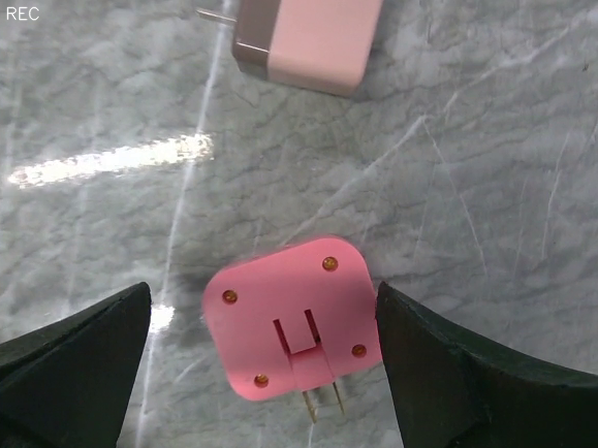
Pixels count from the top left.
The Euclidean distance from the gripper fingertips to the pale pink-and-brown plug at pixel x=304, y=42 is 0.087 metres.
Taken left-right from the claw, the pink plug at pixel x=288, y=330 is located 0.010 metres right.
